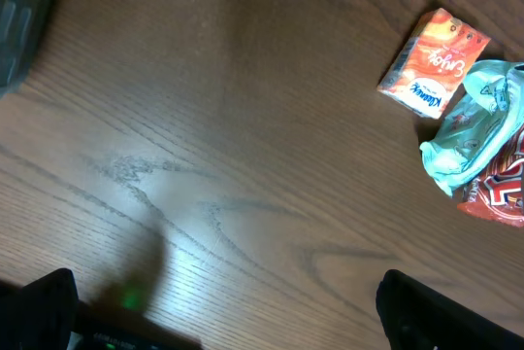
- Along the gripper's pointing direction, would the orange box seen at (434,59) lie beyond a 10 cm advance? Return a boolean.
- True
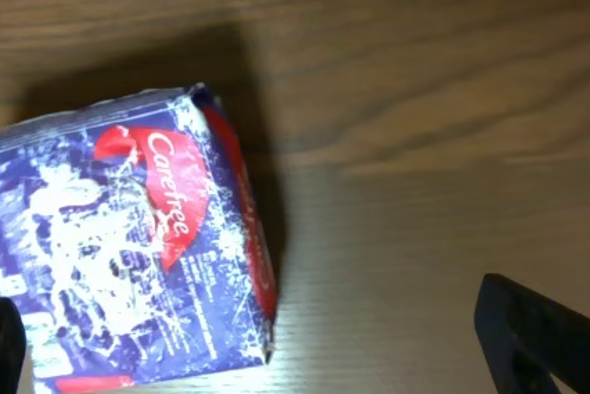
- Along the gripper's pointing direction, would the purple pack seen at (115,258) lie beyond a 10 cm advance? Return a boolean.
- False
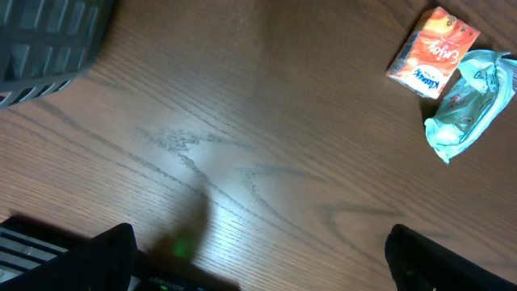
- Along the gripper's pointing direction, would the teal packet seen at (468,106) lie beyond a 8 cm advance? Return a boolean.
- True
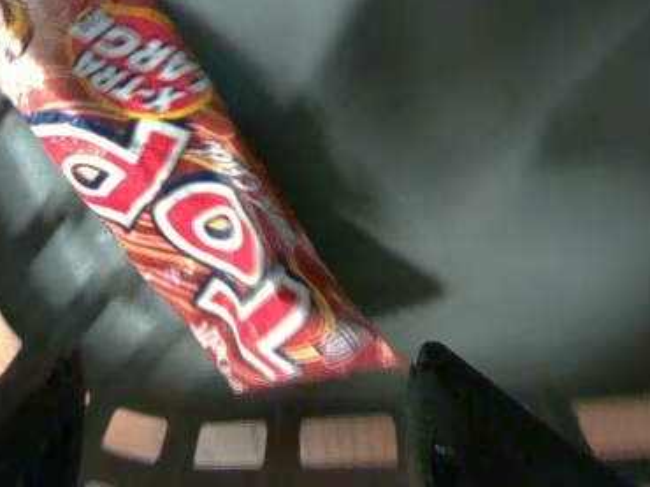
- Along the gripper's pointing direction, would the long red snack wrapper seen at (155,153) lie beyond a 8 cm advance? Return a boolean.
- False
